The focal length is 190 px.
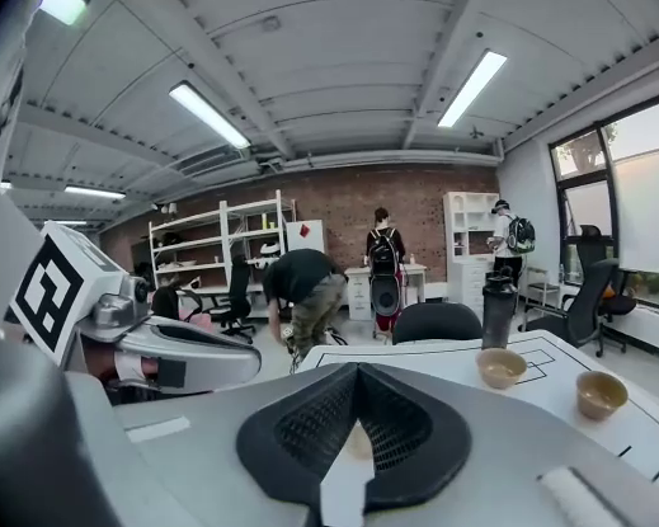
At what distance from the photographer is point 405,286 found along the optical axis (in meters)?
2.766

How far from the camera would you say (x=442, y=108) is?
73.85 inches

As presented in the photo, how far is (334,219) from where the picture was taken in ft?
10.613

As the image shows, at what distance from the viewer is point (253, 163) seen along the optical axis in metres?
2.836

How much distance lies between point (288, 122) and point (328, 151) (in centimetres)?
109.6

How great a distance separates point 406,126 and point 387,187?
1.042 metres

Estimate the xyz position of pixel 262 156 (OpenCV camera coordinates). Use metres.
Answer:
(-1.115, -1.696, 2.839)

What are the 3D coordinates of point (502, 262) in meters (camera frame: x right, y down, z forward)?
(2.112, -0.020, 1.802)

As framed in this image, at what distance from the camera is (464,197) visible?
2572 millimetres

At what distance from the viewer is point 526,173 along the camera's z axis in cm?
199.8

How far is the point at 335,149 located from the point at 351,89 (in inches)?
57.08

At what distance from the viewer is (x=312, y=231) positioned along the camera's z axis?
267.2cm

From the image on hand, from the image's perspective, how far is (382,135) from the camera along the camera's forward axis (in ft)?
9.008

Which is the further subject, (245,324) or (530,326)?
(245,324)

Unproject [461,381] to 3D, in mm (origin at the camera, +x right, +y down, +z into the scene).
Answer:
(283, 265, 322)

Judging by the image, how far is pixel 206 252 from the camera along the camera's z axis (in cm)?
338.7

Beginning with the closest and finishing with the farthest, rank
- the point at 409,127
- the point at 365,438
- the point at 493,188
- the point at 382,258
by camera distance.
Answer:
the point at 365,438 → the point at 382,258 → the point at 409,127 → the point at 493,188

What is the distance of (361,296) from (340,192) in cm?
179.6

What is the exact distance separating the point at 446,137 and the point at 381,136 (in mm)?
1134

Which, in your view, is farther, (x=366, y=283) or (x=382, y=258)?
(x=366, y=283)

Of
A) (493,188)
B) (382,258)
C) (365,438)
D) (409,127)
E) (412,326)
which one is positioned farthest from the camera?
(493,188)

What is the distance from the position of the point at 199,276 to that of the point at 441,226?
174.87 inches
